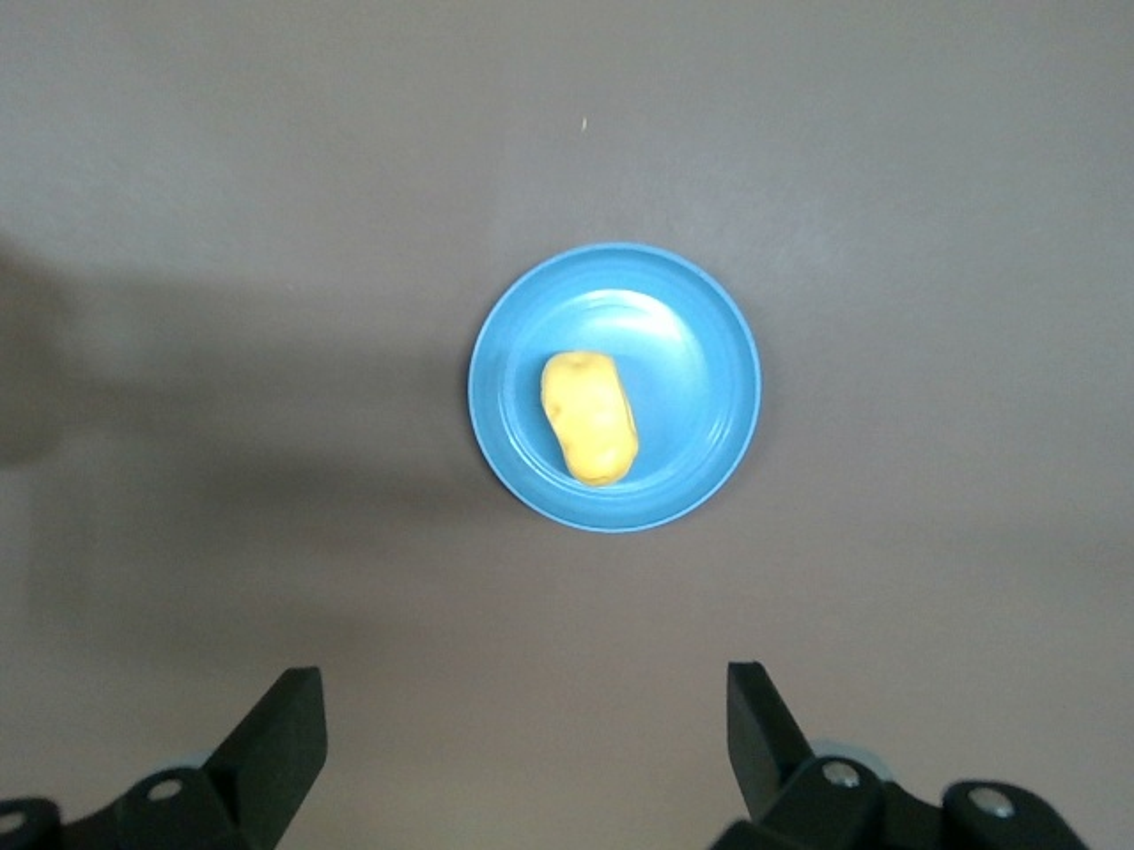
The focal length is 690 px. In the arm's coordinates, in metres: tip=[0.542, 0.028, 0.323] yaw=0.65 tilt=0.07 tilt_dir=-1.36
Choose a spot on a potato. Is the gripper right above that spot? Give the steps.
Potato: at (589, 417)
Where the gripper would land: (564, 440)
Gap right in the image ≈ 0.017 m
Gap up in the image ≈ 0.016 m
Image right, in the arm's axes = (cos(yaw), sin(yaw)) = (cos(0.65), sin(0.65)) = (0.796, 0.605)
Image up, in the arm's axes = (-sin(yaw), cos(yaw)) = (-0.605, 0.796)
Move = gap right × image right + gap up × image up = 0.017 × (0.796, 0.605) + 0.016 × (-0.605, 0.796) = (0.004, 0.023) m
New position = tip + move = (0.542, 0.028) + (0.004, 0.023) = (0.546, 0.051) m
Distance to move = √(0.004² + 0.023²) = 0.023 m
Lined up (within 0.02 m)? 0.023 ≥ 0.02, so no
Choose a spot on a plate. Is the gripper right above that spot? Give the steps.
Plate: at (707, 321)
Where the gripper would land: (564, 440)
Gap right in the image ≈ 0.095 m
Gap up in the image ≈ 0.074 m
Image right, in the arm's axes = (cos(yaw), sin(yaw)) = (cos(0.65), sin(0.65)) = (0.796, 0.605)
Image up, in the arm's axes = (-sin(yaw), cos(yaw)) = (-0.605, 0.796)
Move = gap right × image right + gap up × image up = 0.095 × (0.796, 0.605) + 0.074 × (-0.605, 0.796) = (0.031, 0.116) m
New position = tip + move = (0.542, 0.028) + (0.031, 0.116) = (0.573, 0.144) m
Distance to move = √(0.031² + 0.116²) = 0.120 m
Lined up (within 0.02 m)? 0.120 ≥ 0.02, so no
